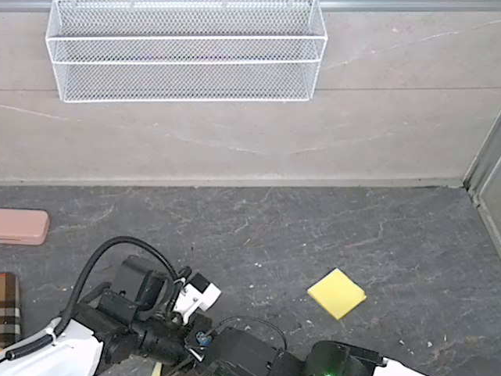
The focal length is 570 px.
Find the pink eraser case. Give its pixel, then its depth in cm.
(27, 227), 113.2 cm
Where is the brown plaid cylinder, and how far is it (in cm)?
(1, 292), 102.0 cm
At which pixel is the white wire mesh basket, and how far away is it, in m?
(225, 56), 0.902 m
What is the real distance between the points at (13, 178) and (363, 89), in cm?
75.7
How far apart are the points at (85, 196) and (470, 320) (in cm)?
78.6
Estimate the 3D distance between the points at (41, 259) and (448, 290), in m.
0.776
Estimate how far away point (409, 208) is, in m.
1.203
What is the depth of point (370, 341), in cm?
100.8
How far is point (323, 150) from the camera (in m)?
1.207
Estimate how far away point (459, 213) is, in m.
1.199
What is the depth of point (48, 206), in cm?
120.0
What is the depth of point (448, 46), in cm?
102.4
